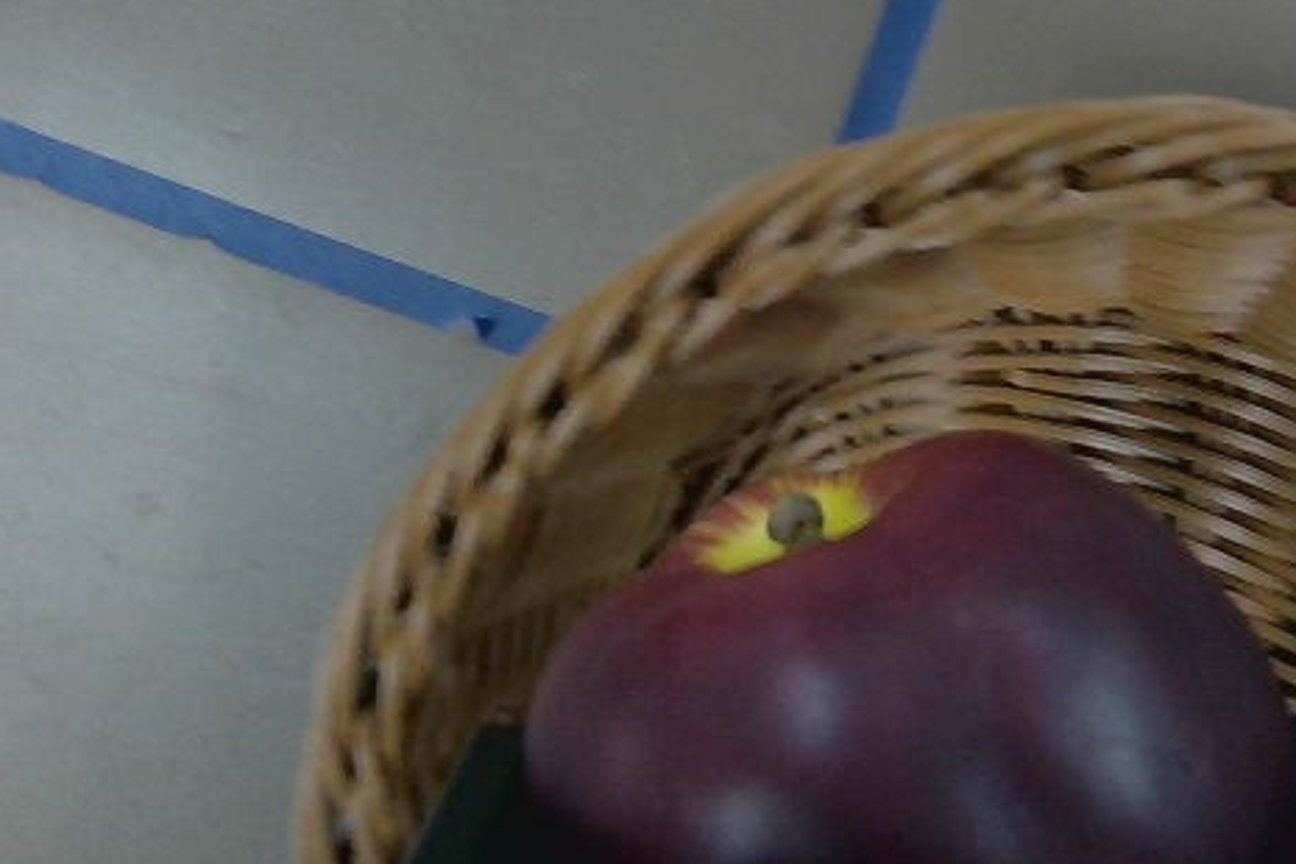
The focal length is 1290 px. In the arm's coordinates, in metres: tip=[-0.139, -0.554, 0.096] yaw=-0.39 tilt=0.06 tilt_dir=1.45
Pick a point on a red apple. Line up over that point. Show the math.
Red apple: at (926, 703)
Spot straight below the gripper: (902, 762)
Gap right in the picture: about 0.000 m
Gap up in the picture: about 0.021 m
Picture right, in the arm's axes = (cos(yaw), sin(yaw)) = (cos(-0.39), sin(-0.39)) = (0.925, -0.380)
Picture up, in the arm's axes = (-sin(yaw), cos(yaw)) = (0.380, 0.925)
Move = gap right * picture right + gap up * picture up = 0.000 * (0.925, -0.380) + 0.021 * (0.380, 0.925) = (0.008, 0.019) m
Target = tip + move = (-0.139, -0.554) + (0.008, 0.019) = (-0.131, -0.535) m
Distance to move = sqrt(0.008^2 + 0.019^2) = 0.021 m
Lined up already (within 0.02 m)? 0.021 >= 0.02, so no
